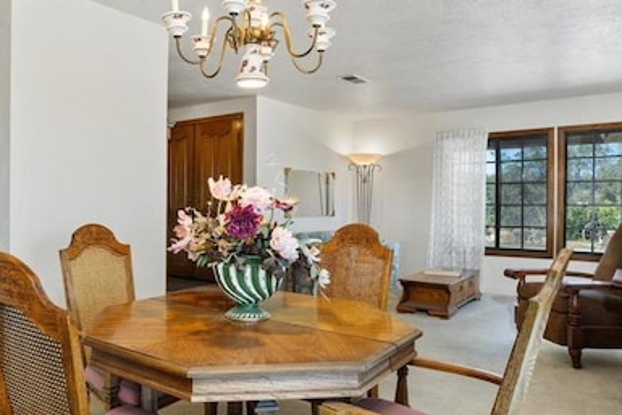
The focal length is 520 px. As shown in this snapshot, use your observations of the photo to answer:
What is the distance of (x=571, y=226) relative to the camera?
270 inches

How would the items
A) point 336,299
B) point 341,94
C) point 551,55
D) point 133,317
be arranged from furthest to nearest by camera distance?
point 341,94 → point 551,55 → point 336,299 → point 133,317

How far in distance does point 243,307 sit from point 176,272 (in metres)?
5.23

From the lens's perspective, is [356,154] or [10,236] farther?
[356,154]

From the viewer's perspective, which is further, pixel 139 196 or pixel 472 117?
pixel 472 117

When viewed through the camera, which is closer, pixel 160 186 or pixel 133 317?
pixel 133 317

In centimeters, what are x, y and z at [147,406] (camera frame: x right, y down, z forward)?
(-61, 74, 186)

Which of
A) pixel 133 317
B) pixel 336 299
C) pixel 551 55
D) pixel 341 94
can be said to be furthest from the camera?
pixel 341 94

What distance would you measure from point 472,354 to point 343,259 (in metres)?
2.08

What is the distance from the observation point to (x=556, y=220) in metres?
6.86

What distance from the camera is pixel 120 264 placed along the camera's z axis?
8.41 ft

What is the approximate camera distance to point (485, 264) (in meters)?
7.27

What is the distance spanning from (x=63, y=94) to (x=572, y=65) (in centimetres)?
445

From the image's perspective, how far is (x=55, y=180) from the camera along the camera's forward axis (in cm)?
288

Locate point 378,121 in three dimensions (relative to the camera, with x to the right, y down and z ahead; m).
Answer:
(0.96, -1.28, 7.99)

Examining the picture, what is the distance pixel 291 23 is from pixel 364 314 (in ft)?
7.65

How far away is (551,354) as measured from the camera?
177 inches

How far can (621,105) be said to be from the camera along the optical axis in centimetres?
656

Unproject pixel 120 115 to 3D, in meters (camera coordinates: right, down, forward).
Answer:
(-1.26, -0.61, 3.28)

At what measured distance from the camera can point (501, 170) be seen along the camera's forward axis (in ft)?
23.9

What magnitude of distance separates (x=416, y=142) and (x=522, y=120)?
135 cm

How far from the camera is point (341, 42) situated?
4180 millimetres

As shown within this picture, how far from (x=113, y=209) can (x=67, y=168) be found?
43cm
